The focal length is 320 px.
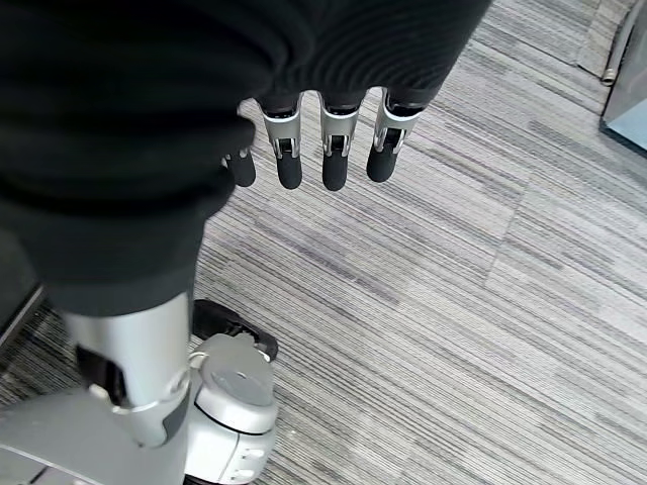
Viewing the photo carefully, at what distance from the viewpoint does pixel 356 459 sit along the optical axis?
531mm

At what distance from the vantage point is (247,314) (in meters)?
0.58

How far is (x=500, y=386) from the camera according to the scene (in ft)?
1.85

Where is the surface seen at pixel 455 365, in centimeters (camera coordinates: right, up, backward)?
(26.2, -19.1, -57.1)

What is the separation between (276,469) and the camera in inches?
20.65

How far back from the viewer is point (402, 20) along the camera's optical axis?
6.8 centimetres

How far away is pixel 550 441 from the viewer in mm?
547

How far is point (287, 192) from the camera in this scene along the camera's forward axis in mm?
641

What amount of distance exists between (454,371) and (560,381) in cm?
19.2

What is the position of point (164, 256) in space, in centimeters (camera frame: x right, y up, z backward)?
(-2.9, 0.0, -6.5)

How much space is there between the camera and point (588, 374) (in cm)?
57.6

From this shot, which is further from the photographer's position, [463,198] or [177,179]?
[463,198]

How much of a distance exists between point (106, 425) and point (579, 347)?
2.423ft

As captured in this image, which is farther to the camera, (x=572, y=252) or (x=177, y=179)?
(x=572, y=252)

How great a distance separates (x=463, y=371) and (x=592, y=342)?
0.26 meters

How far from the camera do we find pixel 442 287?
60.4 centimetres

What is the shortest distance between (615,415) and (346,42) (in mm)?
796

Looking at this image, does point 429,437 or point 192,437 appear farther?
point 429,437

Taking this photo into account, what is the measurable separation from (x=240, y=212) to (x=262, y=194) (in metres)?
0.06

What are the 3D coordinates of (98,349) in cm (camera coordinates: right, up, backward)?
(-4.5, -2.0, -7.0)

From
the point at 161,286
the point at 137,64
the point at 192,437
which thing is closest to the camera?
the point at 137,64

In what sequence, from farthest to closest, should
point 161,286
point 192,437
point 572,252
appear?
point 572,252
point 192,437
point 161,286
